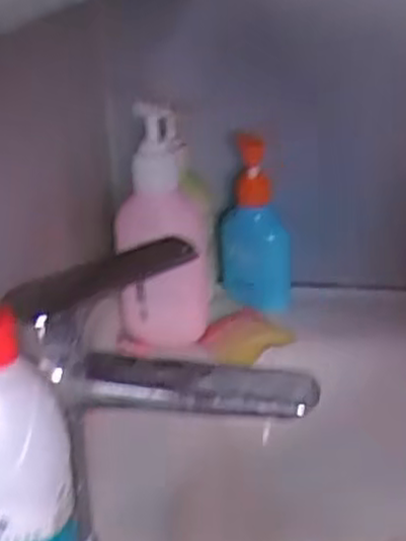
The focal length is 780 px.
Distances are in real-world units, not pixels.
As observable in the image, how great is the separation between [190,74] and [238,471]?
0.43 meters

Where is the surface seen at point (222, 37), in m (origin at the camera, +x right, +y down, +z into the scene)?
(0.019, -0.232, 0.806)

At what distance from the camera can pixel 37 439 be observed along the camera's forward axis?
371 mm

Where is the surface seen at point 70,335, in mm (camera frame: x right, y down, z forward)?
(-69, 34, 403)

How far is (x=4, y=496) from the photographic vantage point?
36.5cm

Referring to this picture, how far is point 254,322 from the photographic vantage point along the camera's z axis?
2.475ft

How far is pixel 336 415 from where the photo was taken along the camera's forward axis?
72.0 centimetres

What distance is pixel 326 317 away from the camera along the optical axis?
30.29 inches

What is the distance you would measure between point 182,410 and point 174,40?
0.50m

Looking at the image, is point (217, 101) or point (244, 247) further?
point (217, 101)

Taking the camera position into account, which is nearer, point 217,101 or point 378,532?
point 378,532

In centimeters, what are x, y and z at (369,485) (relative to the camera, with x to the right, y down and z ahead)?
(15.4, 19.9, 71.3)

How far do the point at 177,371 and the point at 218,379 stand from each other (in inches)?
1.11

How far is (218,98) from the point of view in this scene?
0.92 m

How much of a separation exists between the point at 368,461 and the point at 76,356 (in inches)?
15.80

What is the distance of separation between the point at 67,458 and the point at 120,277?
0.339 ft

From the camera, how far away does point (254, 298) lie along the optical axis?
819 millimetres

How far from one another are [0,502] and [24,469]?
1.9 cm

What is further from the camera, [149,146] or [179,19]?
[179,19]

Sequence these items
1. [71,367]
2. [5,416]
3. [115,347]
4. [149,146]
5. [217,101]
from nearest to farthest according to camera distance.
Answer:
[5,416] < [71,367] < [149,146] < [115,347] < [217,101]

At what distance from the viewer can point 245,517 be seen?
28.09 inches

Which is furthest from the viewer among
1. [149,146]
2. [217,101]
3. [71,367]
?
[217,101]

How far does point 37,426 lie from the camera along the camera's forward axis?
1.215ft
